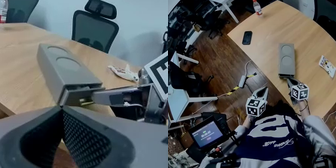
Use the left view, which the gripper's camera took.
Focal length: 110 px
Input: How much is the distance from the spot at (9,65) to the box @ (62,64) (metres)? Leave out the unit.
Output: 0.177
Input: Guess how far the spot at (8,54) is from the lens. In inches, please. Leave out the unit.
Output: 13.9
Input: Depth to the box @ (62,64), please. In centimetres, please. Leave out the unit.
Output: 31.4
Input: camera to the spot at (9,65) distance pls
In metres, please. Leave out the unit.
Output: 0.311
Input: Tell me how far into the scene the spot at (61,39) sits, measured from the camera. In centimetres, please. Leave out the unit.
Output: 79.4
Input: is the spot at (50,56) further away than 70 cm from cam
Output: nope
